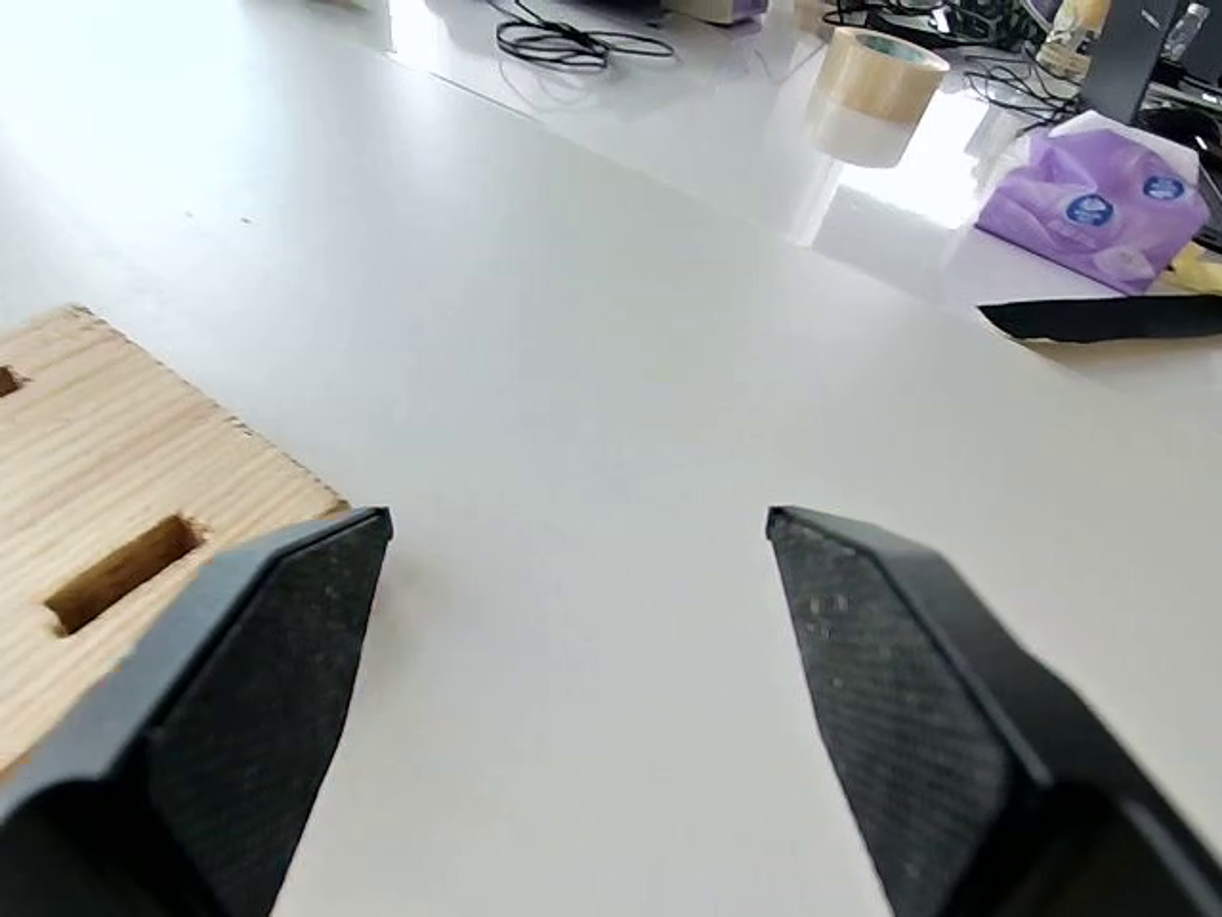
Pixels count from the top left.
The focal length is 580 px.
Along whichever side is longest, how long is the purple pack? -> 0.125 m
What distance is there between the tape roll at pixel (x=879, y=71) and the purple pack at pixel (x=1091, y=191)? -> 0.253 m
